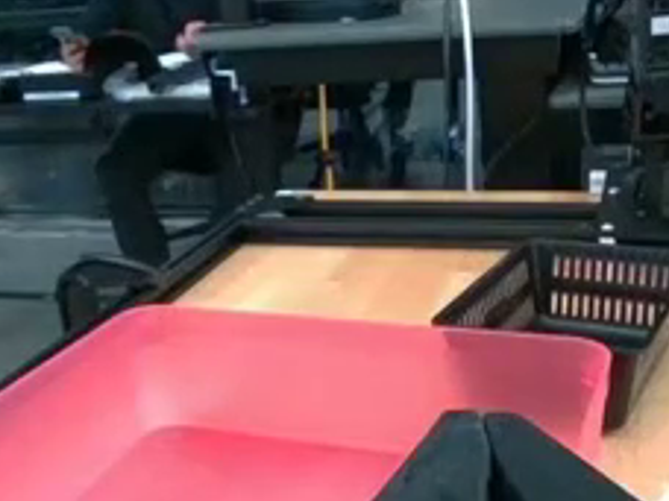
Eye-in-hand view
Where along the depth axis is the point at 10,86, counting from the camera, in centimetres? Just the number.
224.4
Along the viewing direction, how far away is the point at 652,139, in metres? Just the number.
0.698
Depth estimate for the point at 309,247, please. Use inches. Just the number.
31.7
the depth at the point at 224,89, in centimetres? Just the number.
125.1
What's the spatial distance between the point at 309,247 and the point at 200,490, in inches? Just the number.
14.8
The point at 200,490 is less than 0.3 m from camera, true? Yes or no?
no
